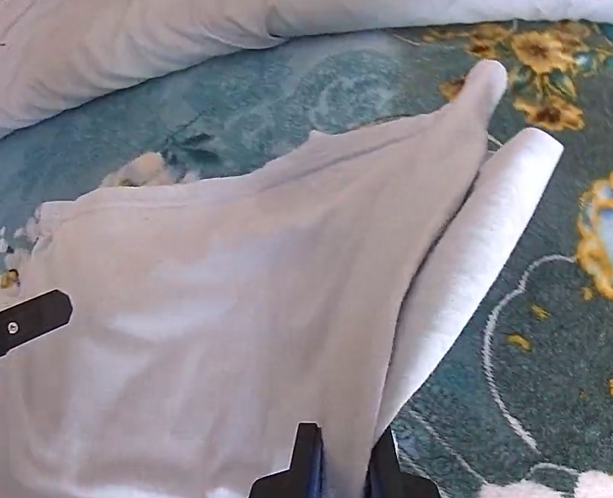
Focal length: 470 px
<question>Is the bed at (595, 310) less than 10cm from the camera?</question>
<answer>Nope</answer>
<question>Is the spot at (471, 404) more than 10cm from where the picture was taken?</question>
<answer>Yep</answer>
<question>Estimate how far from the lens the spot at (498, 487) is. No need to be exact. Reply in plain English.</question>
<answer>The camera is 18cm from the spot at (498, 487).</answer>
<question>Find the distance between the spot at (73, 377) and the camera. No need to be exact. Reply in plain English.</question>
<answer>Roughly 25cm from the viewpoint.</answer>
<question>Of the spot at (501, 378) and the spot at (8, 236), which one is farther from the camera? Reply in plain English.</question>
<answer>Probably the spot at (8, 236).</answer>
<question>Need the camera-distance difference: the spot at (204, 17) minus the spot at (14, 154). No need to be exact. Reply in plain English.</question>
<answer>Around -9cm, I think.</answer>
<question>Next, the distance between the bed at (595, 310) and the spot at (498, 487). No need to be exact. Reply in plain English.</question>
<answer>My estimate is 10cm.</answer>
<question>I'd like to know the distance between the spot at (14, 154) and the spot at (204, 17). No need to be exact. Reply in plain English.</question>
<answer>About 25cm apart.</answer>
